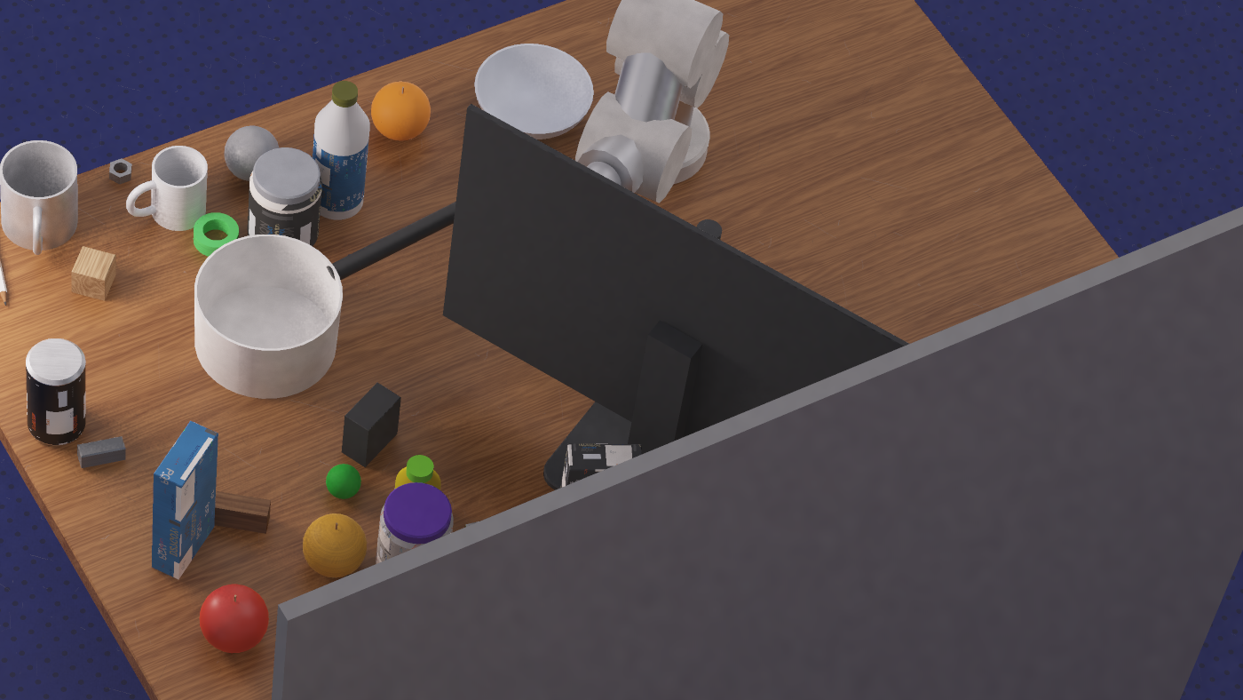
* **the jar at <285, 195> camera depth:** 4.46m.
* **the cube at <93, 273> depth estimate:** 4.46m.
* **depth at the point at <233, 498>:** 4.29m.
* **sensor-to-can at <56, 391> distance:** 4.27m.
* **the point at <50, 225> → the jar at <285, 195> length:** 0.28m.
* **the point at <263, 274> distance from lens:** 4.50m.
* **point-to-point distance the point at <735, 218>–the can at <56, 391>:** 0.89m.
